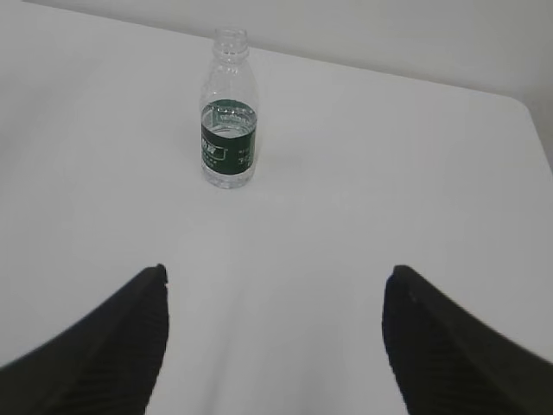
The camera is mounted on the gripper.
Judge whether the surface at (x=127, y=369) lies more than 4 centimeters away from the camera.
yes
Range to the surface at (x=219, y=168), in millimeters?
449 millimeters
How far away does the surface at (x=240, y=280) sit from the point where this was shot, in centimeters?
39.8 centimeters
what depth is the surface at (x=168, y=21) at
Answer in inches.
28.1 inches
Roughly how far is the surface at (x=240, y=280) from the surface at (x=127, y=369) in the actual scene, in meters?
0.313 meters
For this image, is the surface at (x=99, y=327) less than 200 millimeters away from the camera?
yes
